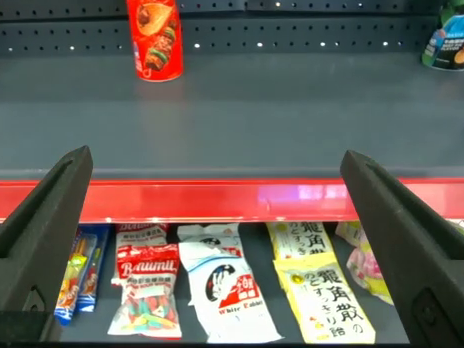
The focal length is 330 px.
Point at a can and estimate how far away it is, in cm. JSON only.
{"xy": [153, 13], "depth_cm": 39.9}
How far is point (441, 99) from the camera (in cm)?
41.6
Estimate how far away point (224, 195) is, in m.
0.30
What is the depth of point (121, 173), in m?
0.30
